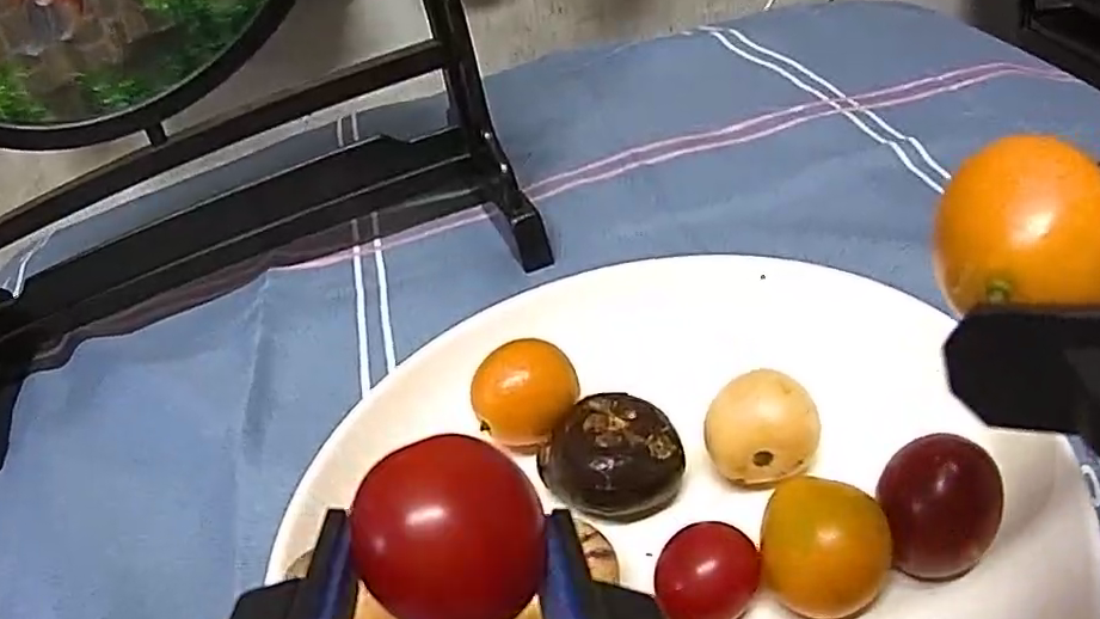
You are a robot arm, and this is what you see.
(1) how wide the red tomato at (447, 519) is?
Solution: Best guess: 3.2 cm.
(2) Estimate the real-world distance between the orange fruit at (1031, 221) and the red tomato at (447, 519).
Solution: About 9.5 cm apart.
